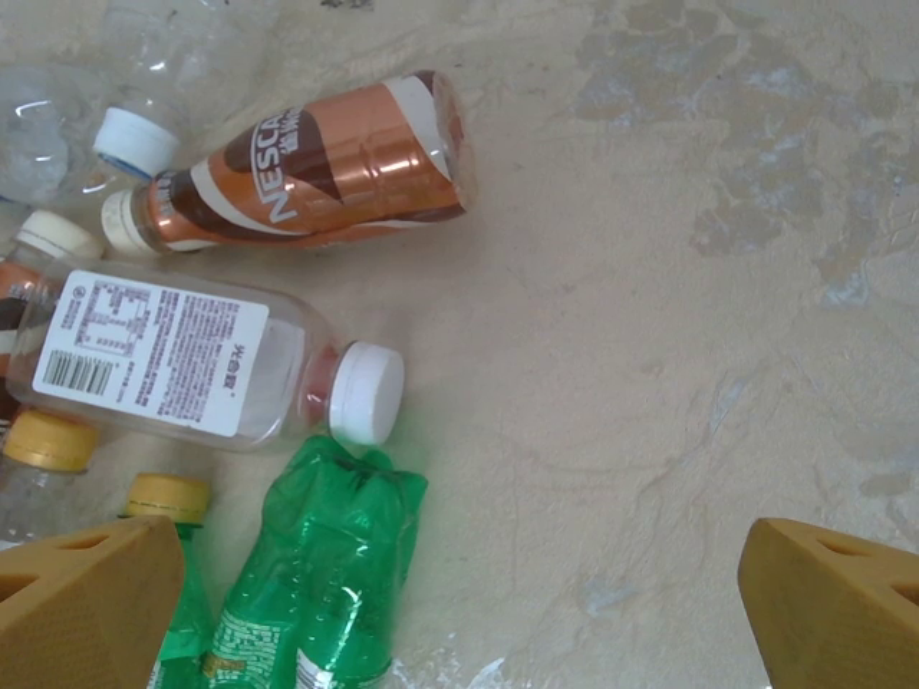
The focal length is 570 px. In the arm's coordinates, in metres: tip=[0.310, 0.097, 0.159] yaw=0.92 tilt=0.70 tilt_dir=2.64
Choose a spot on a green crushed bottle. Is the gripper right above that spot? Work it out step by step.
Green crushed bottle: pixel (318, 576)
Where the gripper would land: (507, 500)
Error right in the picture ≈ -0.063 m
Error up in the picture ≈ -0.024 m
Picture right, in the arm's axes = (cos(yaw), sin(yaw)) = (cos(0.92), sin(0.92)) = (0.606, 0.796)
Picture up, in the arm's axes = (-sin(yaw), cos(yaw)) = (-0.796, 0.606)
Move = error right · picture right + error up · picture up = -0.063 · (0.606, 0.796) + (-0.024) · (-0.796, 0.606) = (-0.019, -0.065) m
Goal = tip + move = (0.310, 0.097) + (-0.019, -0.065) = (0.291, 0.032) m
Distance to move = √((-0.019)² + (-0.065)²) = 0.068 m
Lined up (within 0.02 m)? 0.068 ≥ 0.02, so no
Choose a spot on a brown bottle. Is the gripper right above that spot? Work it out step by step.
Brown bottle: pixel (309, 164)
Where the gripper would land: (507, 500)
Error right in the picture ≈ -0.068 m
Error up in the picture ≈ 0.123 m
Picture right, in the arm's axes = (cos(yaw), sin(yaw)) = (cos(0.92), sin(0.92)) = (0.606, 0.796)
Picture up, in the arm's axes = (-sin(yaw), cos(yaw)) = (-0.796, 0.606)
Move = error right · picture right + error up · picture up = -0.068 · (0.606, 0.796) + 0.123 · (-0.796, 0.606) = (-0.139, 0.020) m
Goal = tip + move = (0.310, 0.097) + (-0.139, 0.020) = (0.171, 0.117) m
Distance to move = √((-0.139)² + 0.020²) = 0.140 m
Lined up (within 0.02 m)? 0.140 ≥ 0.02, so no
